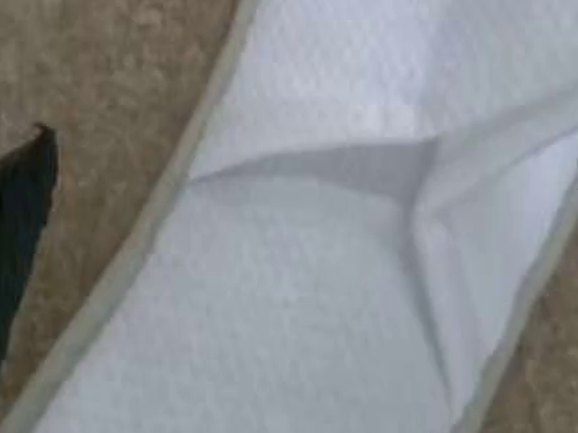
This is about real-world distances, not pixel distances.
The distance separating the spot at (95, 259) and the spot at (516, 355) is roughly 11.5cm.
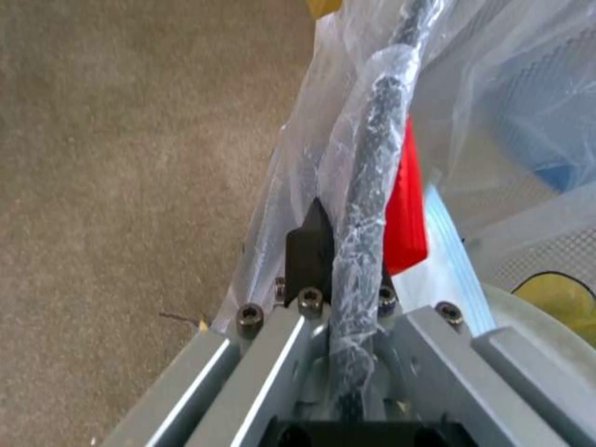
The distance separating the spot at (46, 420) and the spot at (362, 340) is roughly 39.7cm.
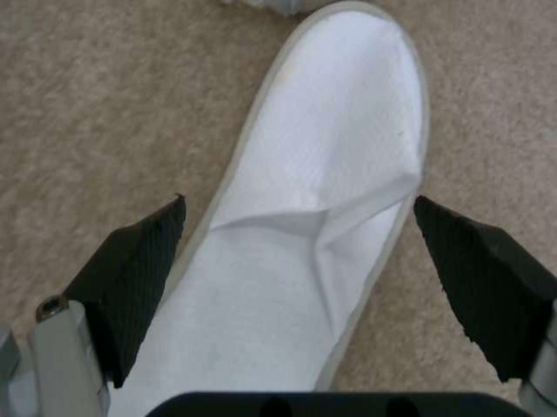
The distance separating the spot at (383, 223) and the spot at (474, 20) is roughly 20.9cm.
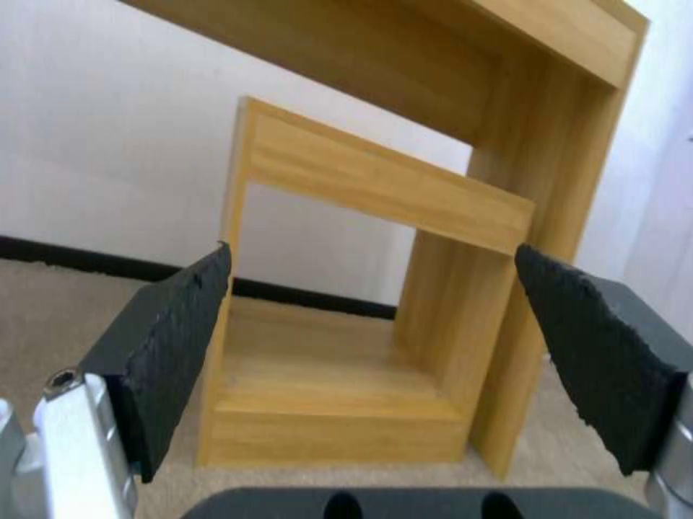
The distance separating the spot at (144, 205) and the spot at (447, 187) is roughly 91.9cm.
